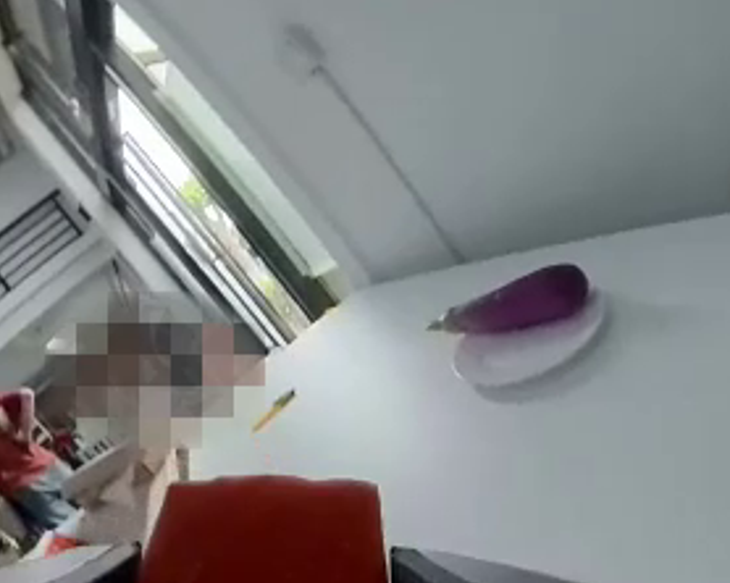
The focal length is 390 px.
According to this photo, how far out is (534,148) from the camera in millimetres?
570

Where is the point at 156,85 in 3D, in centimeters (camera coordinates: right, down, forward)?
(-98.0, -107.6, 173.4)

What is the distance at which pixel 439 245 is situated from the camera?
818 millimetres

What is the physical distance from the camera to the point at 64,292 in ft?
10.960

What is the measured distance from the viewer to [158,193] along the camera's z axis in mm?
2641

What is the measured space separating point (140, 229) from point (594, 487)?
3.807 metres

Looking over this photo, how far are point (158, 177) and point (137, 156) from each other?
24.2 centimetres

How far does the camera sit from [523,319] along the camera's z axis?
35.5cm

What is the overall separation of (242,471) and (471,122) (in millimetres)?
600

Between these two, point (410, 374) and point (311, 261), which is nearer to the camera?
point (410, 374)

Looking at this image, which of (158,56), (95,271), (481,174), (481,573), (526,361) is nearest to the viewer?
(481,573)

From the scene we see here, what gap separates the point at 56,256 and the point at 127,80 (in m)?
2.649

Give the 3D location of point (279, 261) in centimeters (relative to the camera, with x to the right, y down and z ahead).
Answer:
(-40.4, -15.1, 189.1)

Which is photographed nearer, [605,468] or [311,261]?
[605,468]

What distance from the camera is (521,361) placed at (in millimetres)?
320

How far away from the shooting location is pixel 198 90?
97.3cm

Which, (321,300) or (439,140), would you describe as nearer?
(439,140)

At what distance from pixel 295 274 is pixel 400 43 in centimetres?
141.7

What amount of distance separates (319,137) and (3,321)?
13.316 ft

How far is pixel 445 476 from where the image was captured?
260 mm

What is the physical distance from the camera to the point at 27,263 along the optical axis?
124.63 inches

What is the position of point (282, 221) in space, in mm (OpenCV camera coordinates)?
(-375, -330, 1827)

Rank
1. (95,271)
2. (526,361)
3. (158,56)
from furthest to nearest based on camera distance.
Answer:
(95,271) > (158,56) > (526,361)
